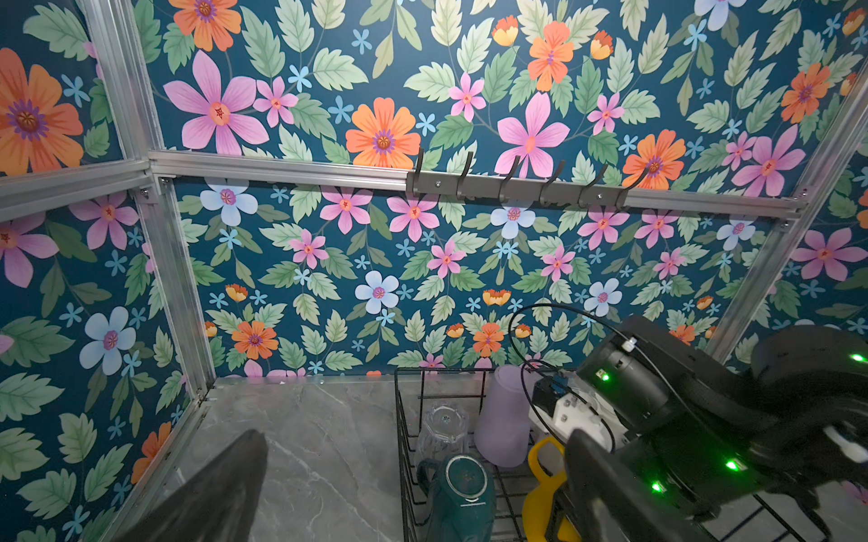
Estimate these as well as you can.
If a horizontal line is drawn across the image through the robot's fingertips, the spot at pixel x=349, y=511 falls below it.
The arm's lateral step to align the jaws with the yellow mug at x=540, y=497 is 12.6 cm right.
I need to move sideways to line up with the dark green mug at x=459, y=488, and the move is 4.3 cm right.
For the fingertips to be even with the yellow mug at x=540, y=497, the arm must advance 11.8 cm.
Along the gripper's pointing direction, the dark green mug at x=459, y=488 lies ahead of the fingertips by 13.1 cm.
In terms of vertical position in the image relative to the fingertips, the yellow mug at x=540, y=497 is further down.
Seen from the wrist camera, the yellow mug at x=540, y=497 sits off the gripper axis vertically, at 24.7 cm down.
